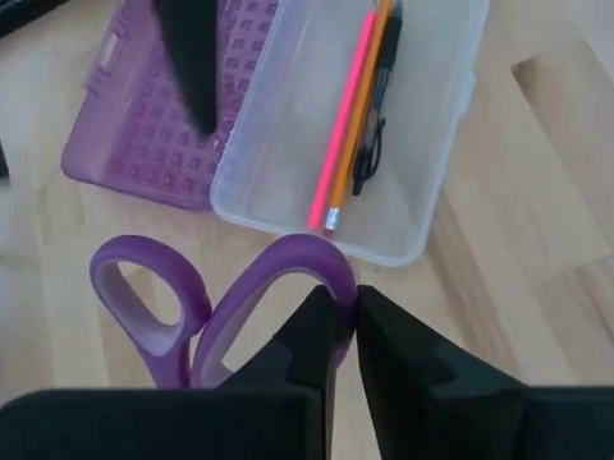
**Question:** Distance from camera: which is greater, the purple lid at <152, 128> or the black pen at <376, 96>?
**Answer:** purple lid

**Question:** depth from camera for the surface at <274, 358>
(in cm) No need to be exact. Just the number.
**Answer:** 7

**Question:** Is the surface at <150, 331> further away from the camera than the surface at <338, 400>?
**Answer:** no

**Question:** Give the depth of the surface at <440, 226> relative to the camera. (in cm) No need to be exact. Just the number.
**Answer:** 25

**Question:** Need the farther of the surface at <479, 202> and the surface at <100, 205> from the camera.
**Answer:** surface at <100, 205>

